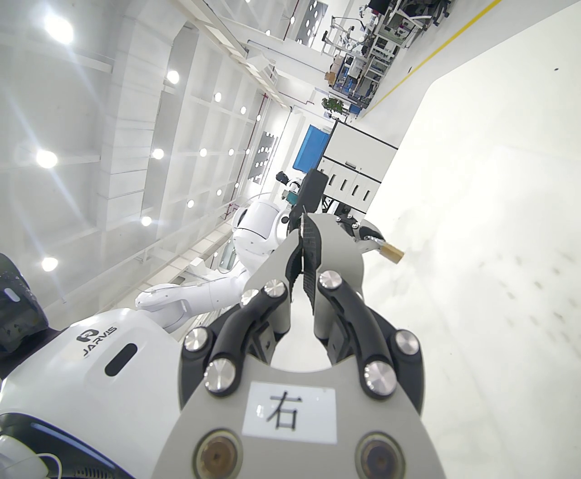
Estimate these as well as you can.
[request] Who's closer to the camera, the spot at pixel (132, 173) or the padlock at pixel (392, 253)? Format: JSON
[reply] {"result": "padlock at pixel (392, 253)"}
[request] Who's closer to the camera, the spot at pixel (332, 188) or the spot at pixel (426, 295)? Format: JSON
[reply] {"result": "spot at pixel (426, 295)"}
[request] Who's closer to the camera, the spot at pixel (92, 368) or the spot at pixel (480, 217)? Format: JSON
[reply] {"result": "spot at pixel (480, 217)"}
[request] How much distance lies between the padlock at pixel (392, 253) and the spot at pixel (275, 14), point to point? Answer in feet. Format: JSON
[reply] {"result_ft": 22.8}
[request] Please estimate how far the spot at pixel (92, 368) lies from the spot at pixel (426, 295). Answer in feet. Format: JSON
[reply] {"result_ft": 1.8}
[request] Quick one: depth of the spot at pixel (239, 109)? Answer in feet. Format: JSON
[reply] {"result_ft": 17.9}
